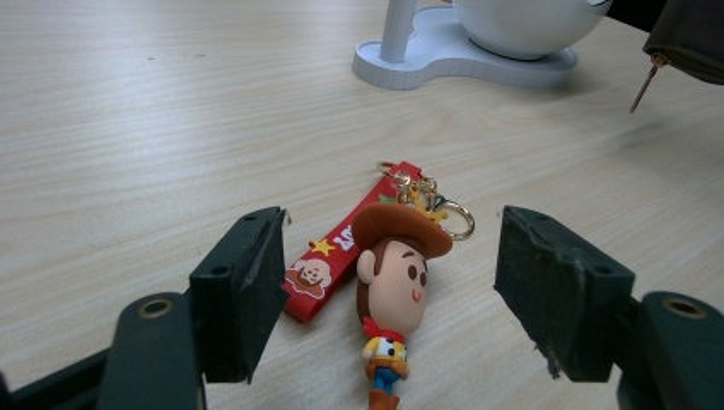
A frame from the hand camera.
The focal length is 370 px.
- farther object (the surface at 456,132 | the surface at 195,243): The surface at 456,132.
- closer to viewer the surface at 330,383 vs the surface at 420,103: The surface at 330,383.
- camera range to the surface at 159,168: 18cm.
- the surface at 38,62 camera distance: 23cm.
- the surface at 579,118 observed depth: 30cm.
